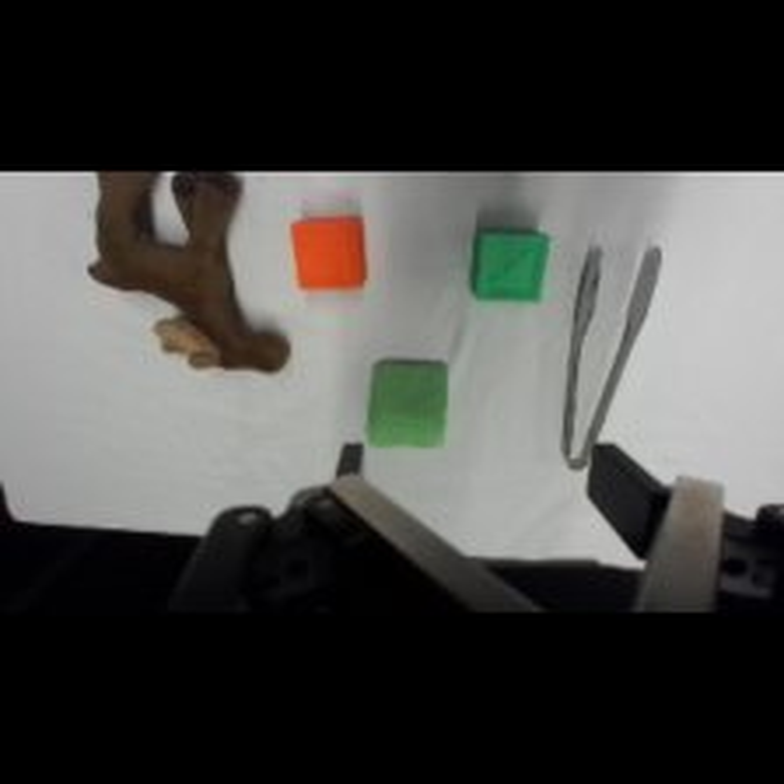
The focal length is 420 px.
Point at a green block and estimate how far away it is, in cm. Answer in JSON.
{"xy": [509, 264], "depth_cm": 35.5}
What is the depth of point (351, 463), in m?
0.13
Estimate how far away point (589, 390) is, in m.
0.44
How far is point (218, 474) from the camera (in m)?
0.52
